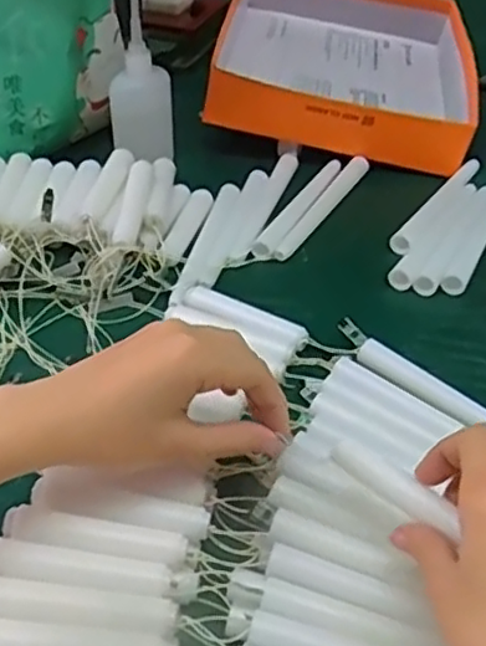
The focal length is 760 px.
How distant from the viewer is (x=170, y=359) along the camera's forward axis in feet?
1.117

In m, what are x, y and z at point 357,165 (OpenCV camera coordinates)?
(0.097, -0.133, 0.660)

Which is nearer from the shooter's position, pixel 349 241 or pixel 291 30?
pixel 349 241

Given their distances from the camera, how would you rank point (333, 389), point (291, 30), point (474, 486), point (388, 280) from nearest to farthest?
point (474, 486) < point (333, 389) < point (388, 280) < point (291, 30)

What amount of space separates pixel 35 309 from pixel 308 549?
271 millimetres

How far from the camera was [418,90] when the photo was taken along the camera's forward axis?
2.566 ft

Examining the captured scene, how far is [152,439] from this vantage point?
1.134 feet

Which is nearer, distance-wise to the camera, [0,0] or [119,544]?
[119,544]

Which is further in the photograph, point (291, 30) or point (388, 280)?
point (291, 30)

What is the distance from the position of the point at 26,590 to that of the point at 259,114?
1.486 feet

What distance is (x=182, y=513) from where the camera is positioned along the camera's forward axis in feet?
1.218

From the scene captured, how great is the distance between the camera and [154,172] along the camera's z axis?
0.601 meters

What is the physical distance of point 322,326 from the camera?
0.529m

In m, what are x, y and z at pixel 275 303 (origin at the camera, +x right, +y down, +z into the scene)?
(0.023, -0.013, 0.542)

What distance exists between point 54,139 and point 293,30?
0.320 metres

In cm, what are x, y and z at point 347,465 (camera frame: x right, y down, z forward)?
(4.9, 6.7, 35.7)

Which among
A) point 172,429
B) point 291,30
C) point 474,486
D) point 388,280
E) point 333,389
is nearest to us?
point 474,486

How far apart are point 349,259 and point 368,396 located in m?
0.149

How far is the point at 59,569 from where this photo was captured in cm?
34.7

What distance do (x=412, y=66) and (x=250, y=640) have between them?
25.99 inches

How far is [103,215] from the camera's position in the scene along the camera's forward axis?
564 mm

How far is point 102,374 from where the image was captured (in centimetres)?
34.9

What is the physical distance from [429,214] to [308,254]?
0.344 ft
